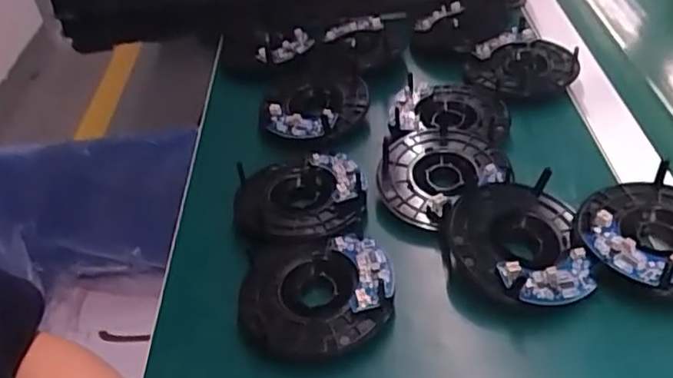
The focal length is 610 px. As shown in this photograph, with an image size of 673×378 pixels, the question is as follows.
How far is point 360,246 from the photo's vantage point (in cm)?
41.8

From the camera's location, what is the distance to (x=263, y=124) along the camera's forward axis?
55.1 cm

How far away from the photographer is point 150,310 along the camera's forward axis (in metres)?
1.033

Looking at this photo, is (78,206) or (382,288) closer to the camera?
(382,288)

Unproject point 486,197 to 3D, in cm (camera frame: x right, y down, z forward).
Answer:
(10.8, 0.6, 44.0)

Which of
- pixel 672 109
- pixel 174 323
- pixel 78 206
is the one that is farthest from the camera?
pixel 78 206

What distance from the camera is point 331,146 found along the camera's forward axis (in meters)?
0.512

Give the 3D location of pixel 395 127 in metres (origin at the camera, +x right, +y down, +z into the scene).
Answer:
(0.049, -0.051, 0.512)

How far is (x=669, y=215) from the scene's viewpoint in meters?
0.423

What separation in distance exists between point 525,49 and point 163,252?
62.9 cm

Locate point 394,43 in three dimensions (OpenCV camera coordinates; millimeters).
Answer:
(59, -149, 627)

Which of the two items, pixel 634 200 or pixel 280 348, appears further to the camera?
pixel 634 200

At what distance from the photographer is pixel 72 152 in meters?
0.876

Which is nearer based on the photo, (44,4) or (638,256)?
(638,256)

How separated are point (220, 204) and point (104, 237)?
526 mm

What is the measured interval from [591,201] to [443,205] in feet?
0.351

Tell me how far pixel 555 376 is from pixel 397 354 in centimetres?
9.3

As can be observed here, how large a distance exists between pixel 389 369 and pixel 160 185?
1.915ft

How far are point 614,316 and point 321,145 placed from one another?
26.1 cm

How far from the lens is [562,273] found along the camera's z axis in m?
0.387

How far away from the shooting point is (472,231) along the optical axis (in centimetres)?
41.2

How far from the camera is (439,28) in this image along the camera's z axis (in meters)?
0.652

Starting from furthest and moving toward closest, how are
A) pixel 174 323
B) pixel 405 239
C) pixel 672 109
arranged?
pixel 672 109, pixel 405 239, pixel 174 323
